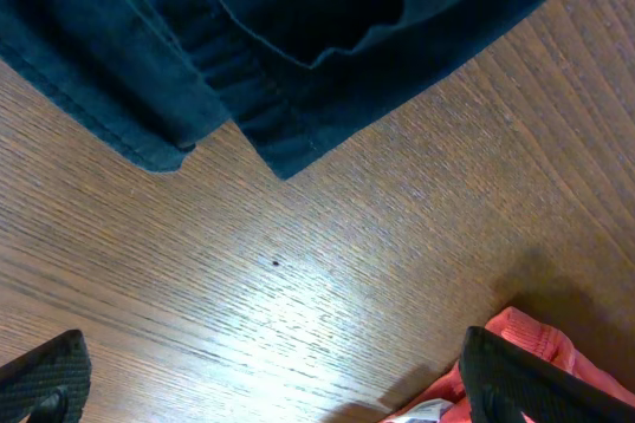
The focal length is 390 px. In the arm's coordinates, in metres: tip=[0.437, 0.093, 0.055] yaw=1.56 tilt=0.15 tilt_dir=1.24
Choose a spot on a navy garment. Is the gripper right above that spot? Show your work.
Navy garment: pixel (156, 69)
Spot straight below the gripper: (252, 221)
Gap right in the image ≈ -0.024 m
Gap up in the image ≈ 0.062 m
Image right, in the arm's axes = (cos(yaw), sin(yaw)) = (cos(1.56), sin(1.56)) = (0.011, 1.000)
Image up, in the arm's axes = (-sin(yaw), cos(yaw)) = (-1.000, 0.011)
Move = gap right * image right + gap up * image up = -0.024 * (0.011, 1.000) + 0.062 * (-1.000, 0.011) = (-0.062, -0.023) m
New position = tip + move = (0.437, 0.093) + (-0.062, -0.023) = (0.375, 0.070) m
Length of the move = sqrt((-0.062)^2 + (-0.023)^2) = 0.066 m
Lined up (within 0.02 m)? 0.066 >= 0.02, so no
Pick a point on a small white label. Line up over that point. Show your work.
Small white label: pixel (431, 408)
Spot straight below the gripper: (252, 221)
Gap right in the image ≈ 0.099 m
Gap up in the image ≈ -0.129 m
Image right, in the arm's axes = (cos(yaw), sin(yaw)) = (cos(1.56), sin(1.56)) = (0.011, 1.000)
Image up, in the arm's axes = (-sin(yaw), cos(yaw)) = (-1.000, 0.011)
Move = gap right * image right + gap up * image up = 0.099 * (0.011, 1.000) + (-0.129) * (-1.000, 0.011) = (0.130, 0.098) m
New position = tip + move = (0.437, 0.093) + (0.130, 0.098) = (0.567, 0.191) m
Length of the move = sqrt(0.130^2 + 0.098^2) = 0.163 m
Lined up before moving (within 0.02 m)? 0.163 >= 0.02, so no
